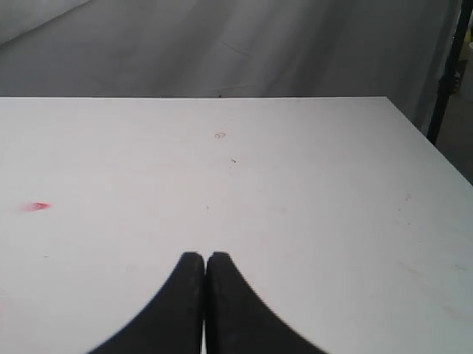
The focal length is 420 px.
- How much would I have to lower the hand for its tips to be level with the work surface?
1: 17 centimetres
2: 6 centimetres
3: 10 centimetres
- 1
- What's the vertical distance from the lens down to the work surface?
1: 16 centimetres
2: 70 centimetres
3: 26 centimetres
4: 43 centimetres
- 3
